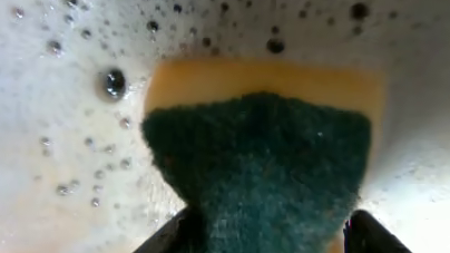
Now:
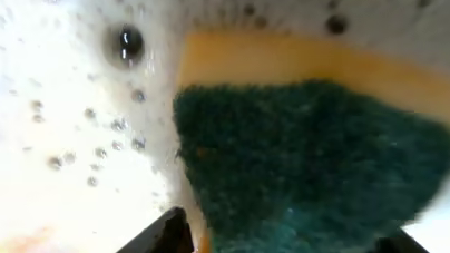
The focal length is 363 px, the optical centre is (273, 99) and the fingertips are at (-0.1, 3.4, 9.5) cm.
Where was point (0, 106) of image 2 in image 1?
[15, 143]
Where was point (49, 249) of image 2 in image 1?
out of view
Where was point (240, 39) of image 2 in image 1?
[196, 66]
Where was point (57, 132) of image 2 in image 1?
[62, 161]
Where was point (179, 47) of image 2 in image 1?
[150, 79]
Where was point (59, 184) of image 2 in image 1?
[65, 205]
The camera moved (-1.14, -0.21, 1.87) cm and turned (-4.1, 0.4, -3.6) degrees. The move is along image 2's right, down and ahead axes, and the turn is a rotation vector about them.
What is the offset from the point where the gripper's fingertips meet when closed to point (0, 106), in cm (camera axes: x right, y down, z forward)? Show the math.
Same point in image 1: (15, 143)
Lens distortion: small, but the point shifts too little to triangulate reliably
Estimated depth: about 8.8 cm
Right of the camera: about -6.8 cm
Down from the camera: about 0.2 cm
From the fingertips = (right, down, depth) - fingertips = (-6.8, 0.2, 8.8) - (-0.1, 3.4, 9.5) = (-6.7, -3.2, -0.7) cm
Would the fingertips close on that exact spot? no
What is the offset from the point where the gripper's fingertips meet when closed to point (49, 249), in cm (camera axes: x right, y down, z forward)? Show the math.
Same point in image 1: out of view, so can't triangulate
Estimated depth: about 11.1 cm
Right of the camera: about -7.0 cm
Down from the camera: about 4.6 cm
From the fingertips = (right, down, depth) - fingertips = (-7.0, 4.6, 11.1) - (-0.1, 3.4, 9.5) = (-6.9, 1.2, 1.6) cm
Would the fingertips close on that exact spot? no
